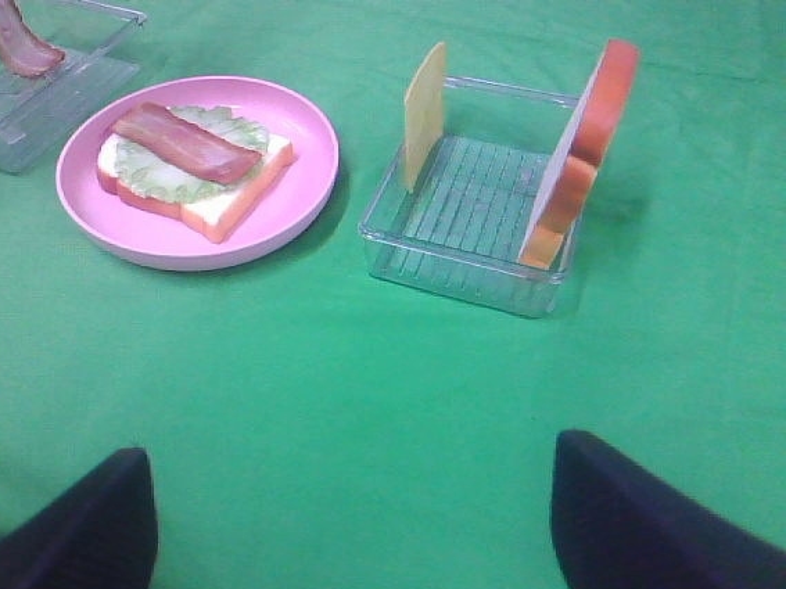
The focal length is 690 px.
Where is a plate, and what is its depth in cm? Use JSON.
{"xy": [146, 239], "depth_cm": 49.9}
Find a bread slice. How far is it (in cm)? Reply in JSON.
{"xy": [214, 215], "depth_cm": 48.6}
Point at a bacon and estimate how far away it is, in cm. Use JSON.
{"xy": [183, 144], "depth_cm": 51.4}
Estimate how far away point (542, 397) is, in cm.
41.4
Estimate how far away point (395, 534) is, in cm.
36.1
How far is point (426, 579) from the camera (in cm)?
34.6
